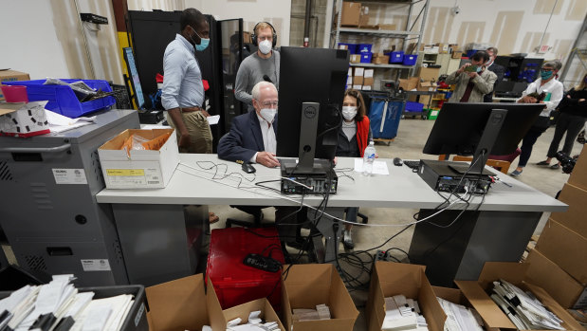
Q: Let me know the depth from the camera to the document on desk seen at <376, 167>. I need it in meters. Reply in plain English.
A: Looks like 1.70 m.
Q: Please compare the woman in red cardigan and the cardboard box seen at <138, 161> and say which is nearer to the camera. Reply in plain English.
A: The cardboard box is nearer the lens.
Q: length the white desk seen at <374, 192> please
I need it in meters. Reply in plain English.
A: Probably 2.14 m.
